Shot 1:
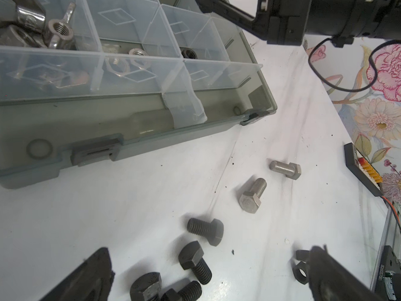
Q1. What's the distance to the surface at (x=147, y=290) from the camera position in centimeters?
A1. approximately 15 centimeters

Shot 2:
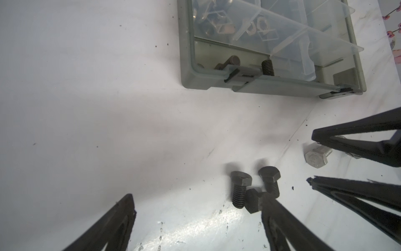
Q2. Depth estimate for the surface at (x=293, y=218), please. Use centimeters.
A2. approximately 7 centimeters

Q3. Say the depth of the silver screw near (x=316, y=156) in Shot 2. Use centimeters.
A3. approximately 21 centimeters

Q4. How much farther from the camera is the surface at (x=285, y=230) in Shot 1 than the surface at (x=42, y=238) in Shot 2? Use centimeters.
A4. 18 centimeters

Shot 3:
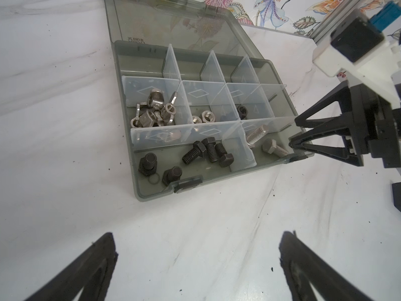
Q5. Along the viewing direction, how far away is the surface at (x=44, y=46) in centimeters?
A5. approximately 23 centimeters

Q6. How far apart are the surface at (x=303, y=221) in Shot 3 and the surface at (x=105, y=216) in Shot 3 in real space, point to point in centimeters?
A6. approximately 31 centimeters

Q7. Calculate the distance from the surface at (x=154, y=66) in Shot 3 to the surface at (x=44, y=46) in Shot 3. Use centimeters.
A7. approximately 15 centimeters

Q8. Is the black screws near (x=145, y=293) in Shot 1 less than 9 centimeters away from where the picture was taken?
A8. no

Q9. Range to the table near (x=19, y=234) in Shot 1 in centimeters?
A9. approximately 14 centimeters

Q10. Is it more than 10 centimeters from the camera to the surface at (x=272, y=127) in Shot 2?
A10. yes

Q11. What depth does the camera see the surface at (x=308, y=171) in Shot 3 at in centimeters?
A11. approximately 34 centimeters

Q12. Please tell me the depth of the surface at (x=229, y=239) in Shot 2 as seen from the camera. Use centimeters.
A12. approximately 16 centimeters

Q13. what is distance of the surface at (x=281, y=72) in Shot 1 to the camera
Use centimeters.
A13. approximately 45 centimeters

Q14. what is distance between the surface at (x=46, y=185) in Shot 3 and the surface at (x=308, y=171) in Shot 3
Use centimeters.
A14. approximately 42 centimeters

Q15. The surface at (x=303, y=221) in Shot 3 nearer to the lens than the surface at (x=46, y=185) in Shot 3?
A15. no

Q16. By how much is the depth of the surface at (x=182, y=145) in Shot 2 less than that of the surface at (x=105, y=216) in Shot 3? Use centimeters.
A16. 4 centimeters

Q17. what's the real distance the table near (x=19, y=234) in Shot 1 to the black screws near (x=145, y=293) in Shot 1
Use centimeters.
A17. approximately 9 centimeters

